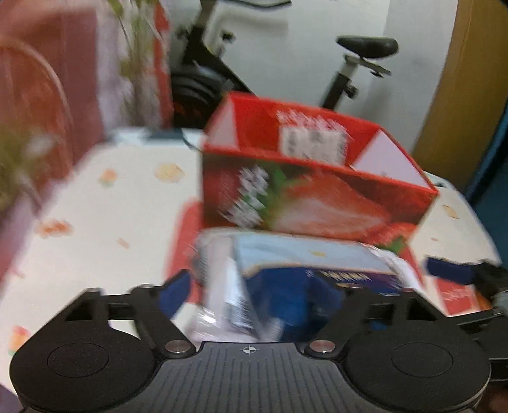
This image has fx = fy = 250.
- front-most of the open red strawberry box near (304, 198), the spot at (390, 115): the open red strawberry box near (304, 198)
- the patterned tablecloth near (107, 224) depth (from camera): 12.6 inches
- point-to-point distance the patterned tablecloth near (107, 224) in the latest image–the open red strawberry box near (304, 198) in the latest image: 11.1 inches
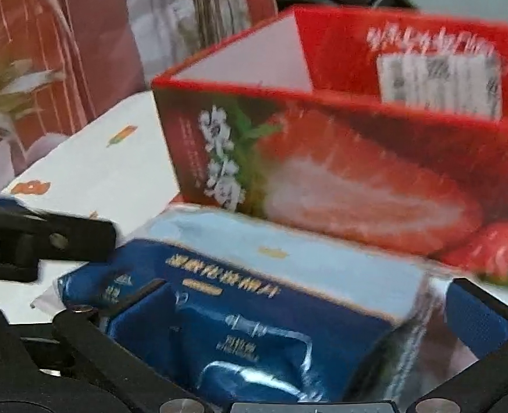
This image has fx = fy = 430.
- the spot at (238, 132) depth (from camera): 11.5 inches
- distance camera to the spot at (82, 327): 3.3 inches
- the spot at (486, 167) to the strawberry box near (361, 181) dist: 3.1 inches
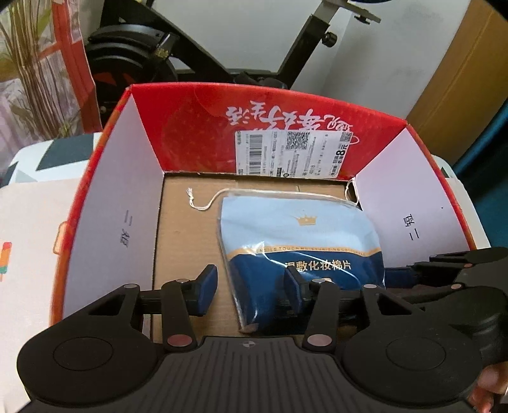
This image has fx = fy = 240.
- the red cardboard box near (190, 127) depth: 8.6 inches
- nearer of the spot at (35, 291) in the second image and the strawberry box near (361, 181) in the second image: the strawberry box near (361, 181) in the second image
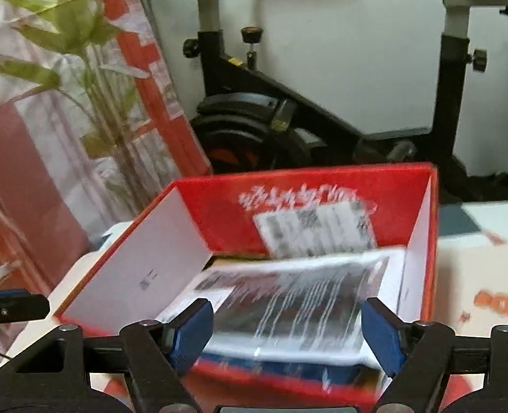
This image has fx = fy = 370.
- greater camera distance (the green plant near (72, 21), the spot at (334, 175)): the green plant near (72, 21)
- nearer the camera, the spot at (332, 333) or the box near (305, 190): the spot at (332, 333)
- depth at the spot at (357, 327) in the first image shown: 2.6 inches
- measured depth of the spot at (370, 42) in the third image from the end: 16.7 inches
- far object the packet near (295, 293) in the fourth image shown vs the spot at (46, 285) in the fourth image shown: the spot at (46, 285) in the fourth image shown
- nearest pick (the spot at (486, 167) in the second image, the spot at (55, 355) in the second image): the spot at (55, 355) in the second image
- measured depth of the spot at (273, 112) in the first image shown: 17.1 inches
